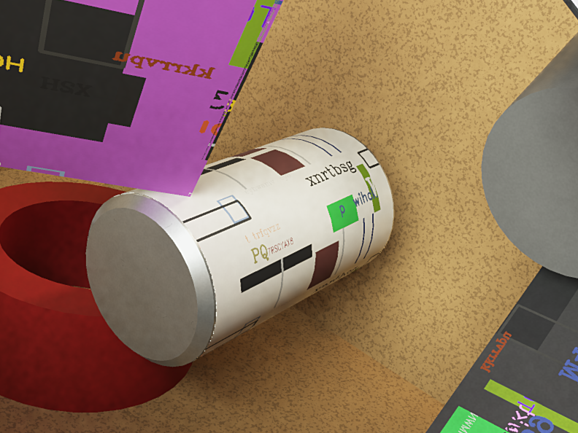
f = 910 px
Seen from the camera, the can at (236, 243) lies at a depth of 31.9 centimetres.
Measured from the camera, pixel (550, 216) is 26.4 centimetres away.
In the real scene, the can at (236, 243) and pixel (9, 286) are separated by 10.0 centimetres, point to point.
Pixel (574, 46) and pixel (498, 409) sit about 11.2 centimetres from each other.
